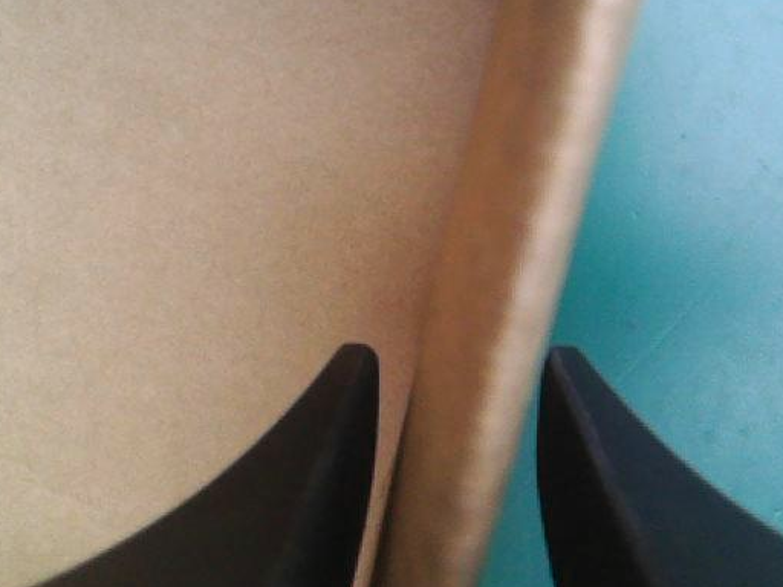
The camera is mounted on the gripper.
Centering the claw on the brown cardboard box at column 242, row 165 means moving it 4.6 cm left and 2.4 cm up.
